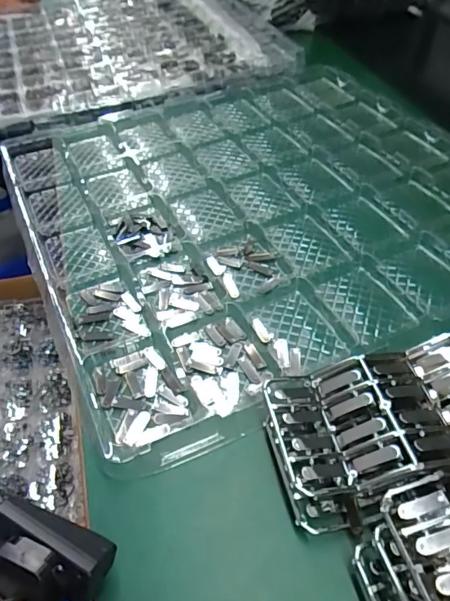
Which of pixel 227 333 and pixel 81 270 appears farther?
pixel 81 270

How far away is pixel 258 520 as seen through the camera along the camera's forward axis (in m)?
0.298

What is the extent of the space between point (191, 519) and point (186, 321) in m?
0.175

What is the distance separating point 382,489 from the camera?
0.919ft

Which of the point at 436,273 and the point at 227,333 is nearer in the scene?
the point at 227,333

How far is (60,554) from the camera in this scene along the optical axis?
240mm

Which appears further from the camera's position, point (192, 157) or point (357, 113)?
point (357, 113)

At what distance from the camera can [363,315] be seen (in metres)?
0.417

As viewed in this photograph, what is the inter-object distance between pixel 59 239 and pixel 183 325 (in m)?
0.189

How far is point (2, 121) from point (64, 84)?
0.121 metres

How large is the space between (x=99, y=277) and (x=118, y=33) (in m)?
0.622

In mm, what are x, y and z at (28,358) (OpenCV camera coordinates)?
(-384, 113, 897)

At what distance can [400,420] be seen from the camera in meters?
0.300

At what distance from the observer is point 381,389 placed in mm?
317

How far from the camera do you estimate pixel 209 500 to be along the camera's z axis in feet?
1.009

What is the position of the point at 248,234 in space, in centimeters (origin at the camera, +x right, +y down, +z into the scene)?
(2.4, -6.9, 49.5)

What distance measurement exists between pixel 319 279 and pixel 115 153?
34.7cm

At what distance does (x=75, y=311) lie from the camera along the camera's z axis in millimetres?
427

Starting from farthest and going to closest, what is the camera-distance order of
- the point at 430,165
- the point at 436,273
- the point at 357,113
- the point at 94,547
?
the point at 357,113 > the point at 430,165 > the point at 436,273 > the point at 94,547

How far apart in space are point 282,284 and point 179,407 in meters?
0.159

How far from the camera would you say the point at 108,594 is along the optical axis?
275mm

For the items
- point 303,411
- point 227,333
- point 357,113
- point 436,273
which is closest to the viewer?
point 303,411

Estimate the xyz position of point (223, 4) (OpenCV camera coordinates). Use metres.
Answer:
(-0.003, -0.579, 0.943)
